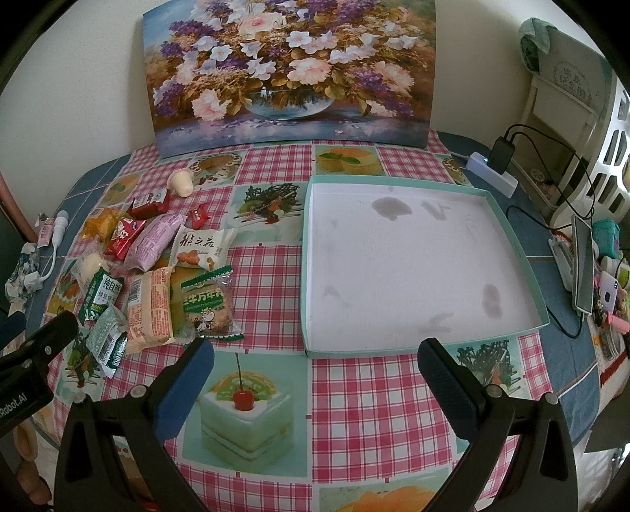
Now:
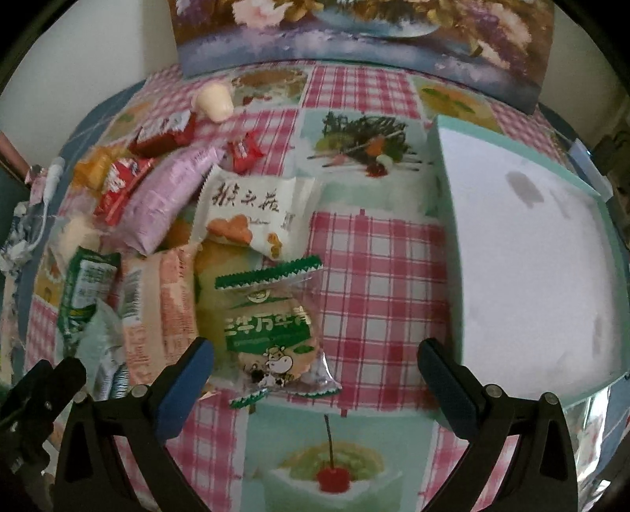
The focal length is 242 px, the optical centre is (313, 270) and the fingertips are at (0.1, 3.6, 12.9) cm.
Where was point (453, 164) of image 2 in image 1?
[320, 207]
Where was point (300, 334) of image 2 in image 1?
[218, 300]
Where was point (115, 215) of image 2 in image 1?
[123, 252]
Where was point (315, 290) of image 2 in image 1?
[232, 286]
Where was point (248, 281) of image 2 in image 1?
[196, 282]
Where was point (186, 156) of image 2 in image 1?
[165, 219]
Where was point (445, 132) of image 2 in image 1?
[317, 187]
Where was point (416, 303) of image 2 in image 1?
[289, 288]
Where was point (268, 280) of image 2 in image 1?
[206, 280]
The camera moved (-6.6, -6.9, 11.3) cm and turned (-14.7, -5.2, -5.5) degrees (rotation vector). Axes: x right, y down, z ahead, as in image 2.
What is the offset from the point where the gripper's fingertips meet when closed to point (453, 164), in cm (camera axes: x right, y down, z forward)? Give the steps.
Same point in image 1: (320, 207)
Lens distortion: too large to triangulate
Depth ≈ 17.1 cm
Right of the camera ≈ 12.2 cm
Down from the camera ≈ -9.3 cm
From the fingertips = (right, down, depth) - fingertips = (12.2, -9.3, 17.1) - (0.1, 3.6, 12.9) = (12.1, -12.9, 4.2) cm
Between the fingers? no
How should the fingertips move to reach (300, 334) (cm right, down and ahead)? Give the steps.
Same point in image 1: (218, 300)
Lens distortion: small
With the camera's turn undone = (218, 300) rotated by (14.7, 5.2, 5.5) degrees = (243, 230)
Shift in y = 230 - 334 = -104 px
Pixels from centre = 230 - 270 = -40 px
Depth = (focal length · move down - pixels from centre · move ahead) / shift = (242 · (-6.9) - (-40) · 11.3) / (-104) = (-1669.8 - (-452)) / (-104) = -1217.8 / (-104) = 11.7 cm
Right of the camera = (x - centre x) · depth / focal length = (300 - 313) · 11.7 / 242 = -0.6 cm
Down from the camera = (y - centre y) · depth / focal length = (334 - 270) · 11.7 / 242 = 3.1 cm
From the fingertips = (right, down, depth) - fingertips = (-0.6, 3.1, 11.7) - (0.1, 3.6, 12.9) = (-0.7, -0.5, -1.2) cm
Between the fingers? yes
